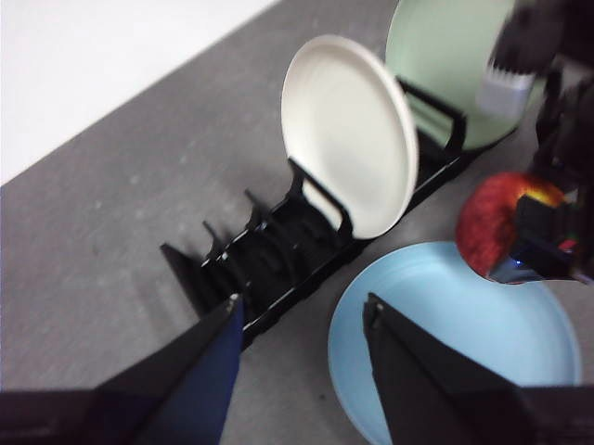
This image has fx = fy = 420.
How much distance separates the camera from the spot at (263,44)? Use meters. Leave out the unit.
0.767
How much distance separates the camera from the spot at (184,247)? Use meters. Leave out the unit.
0.552
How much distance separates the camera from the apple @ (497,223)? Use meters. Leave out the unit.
0.299
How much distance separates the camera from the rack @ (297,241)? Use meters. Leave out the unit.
0.486
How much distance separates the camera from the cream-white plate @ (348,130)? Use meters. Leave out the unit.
0.436
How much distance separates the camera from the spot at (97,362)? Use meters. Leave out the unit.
0.494
